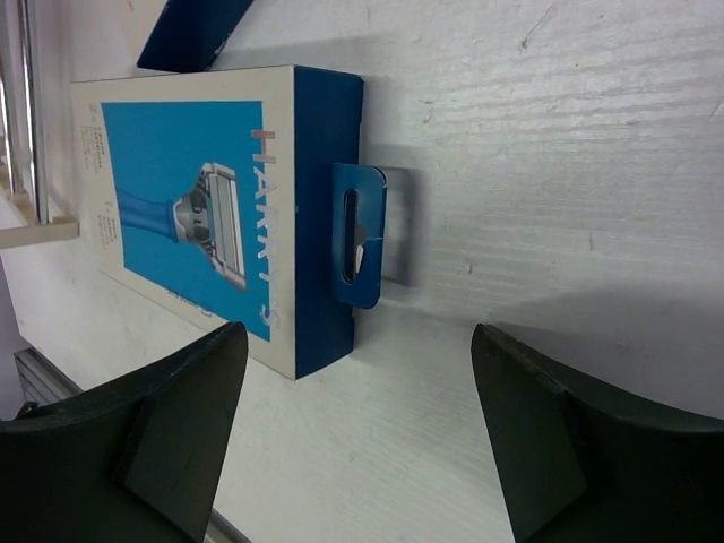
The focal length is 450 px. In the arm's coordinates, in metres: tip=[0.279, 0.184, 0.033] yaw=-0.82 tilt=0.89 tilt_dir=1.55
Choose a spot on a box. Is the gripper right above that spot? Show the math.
Box: at (174, 147)
Where the gripper would land: (405, 301)
Error right in the picture ≈ -0.097 m
Error up in the picture ≈ 0.055 m
Picture right, in the arm's axes = (cos(yaw), sin(yaw)) = (cos(-0.82), sin(-0.82)) = (0.682, -0.731)
Picture up, in the arm's axes = (-sin(yaw), cos(yaw)) = (0.731, 0.682)
Move = error right × picture right + error up × picture up = -0.097 × (0.682, -0.731) + 0.055 × (0.731, 0.682) = (-0.026, 0.108) m
Goal = tip + move = (0.279, 0.184) + (-0.026, 0.108) = (0.253, 0.292) m
Distance to move = √((-0.026)² + 0.108²) = 0.111 m
Lined up (within 0.02 m)? 0.111 ≥ 0.02, so no
